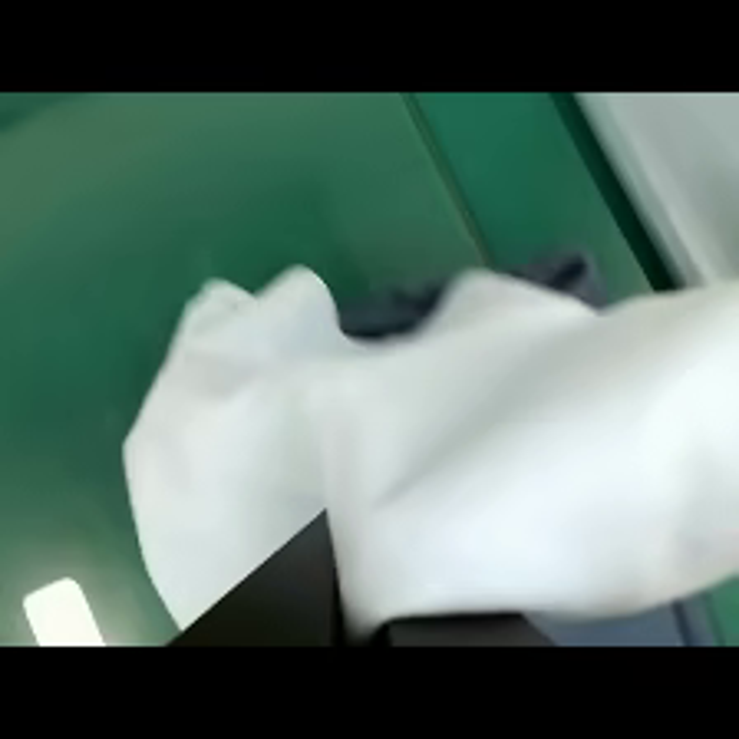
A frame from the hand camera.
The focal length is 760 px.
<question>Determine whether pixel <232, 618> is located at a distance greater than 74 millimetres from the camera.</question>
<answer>Yes</answer>
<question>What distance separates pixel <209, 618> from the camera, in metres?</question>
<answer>0.111 metres from the camera.</answer>
